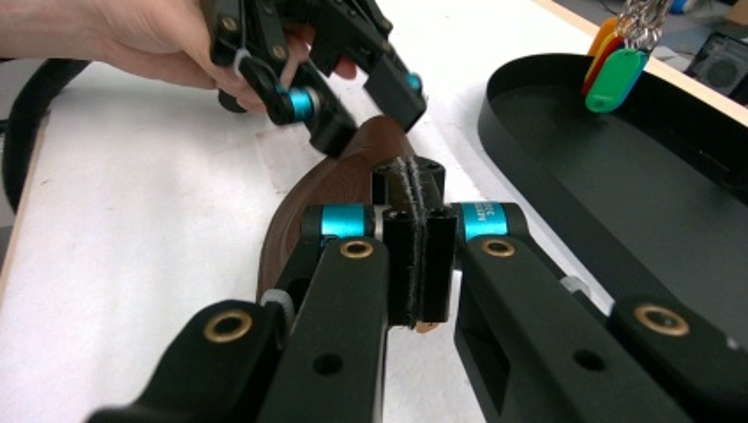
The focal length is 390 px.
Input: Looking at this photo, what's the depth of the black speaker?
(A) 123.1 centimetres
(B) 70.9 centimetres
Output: (A) 123.1 centimetres
